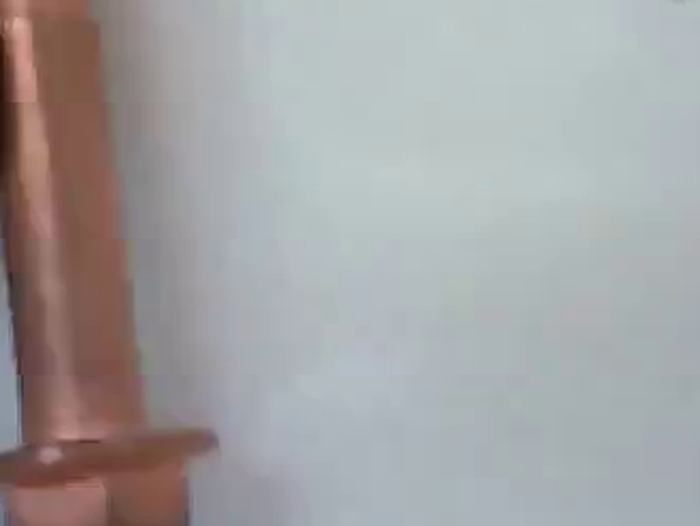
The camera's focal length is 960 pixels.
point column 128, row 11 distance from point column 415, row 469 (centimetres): 11
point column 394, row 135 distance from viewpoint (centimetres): 20
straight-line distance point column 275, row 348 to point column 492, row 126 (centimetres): 6
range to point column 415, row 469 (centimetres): 20
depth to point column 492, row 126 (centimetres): 20
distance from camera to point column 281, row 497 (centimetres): 20
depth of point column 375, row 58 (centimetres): 20
